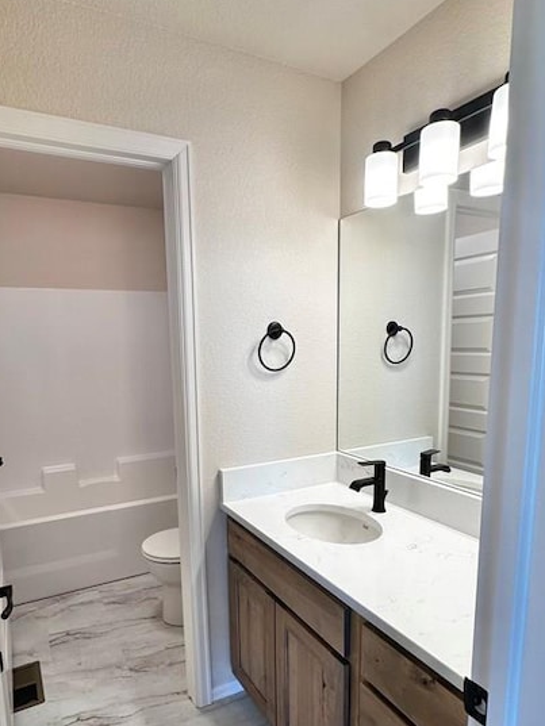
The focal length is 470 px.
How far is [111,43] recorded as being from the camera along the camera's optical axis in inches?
62.9

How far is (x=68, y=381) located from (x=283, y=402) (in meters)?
1.61

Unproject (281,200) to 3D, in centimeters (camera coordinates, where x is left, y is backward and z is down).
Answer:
(-3, -194, -62)

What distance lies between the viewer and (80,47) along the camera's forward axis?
1.55 metres

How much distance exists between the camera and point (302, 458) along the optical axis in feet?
6.56

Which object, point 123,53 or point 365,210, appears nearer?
point 123,53

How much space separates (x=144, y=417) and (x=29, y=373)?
0.76 m

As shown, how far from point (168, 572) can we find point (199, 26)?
2231 mm

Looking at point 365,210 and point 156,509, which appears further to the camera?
point 156,509

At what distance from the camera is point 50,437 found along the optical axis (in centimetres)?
281

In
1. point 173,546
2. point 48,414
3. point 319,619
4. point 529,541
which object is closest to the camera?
point 529,541

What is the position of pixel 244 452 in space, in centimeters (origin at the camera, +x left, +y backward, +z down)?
(12, -186, 37)

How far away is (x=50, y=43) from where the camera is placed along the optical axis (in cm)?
151

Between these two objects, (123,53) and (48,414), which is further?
(48,414)

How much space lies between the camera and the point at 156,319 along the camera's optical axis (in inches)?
125

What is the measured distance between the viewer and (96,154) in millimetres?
1598

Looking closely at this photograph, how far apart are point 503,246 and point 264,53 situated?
1.60m

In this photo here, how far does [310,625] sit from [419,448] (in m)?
0.77

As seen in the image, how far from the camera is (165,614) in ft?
7.66

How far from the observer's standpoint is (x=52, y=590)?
257cm

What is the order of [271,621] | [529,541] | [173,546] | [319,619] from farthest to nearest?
[173,546] > [271,621] > [319,619] > [529,541]

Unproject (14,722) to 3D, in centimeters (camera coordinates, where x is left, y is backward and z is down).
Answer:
(102, -165, 142)

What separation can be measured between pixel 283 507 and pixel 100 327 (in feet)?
6.05
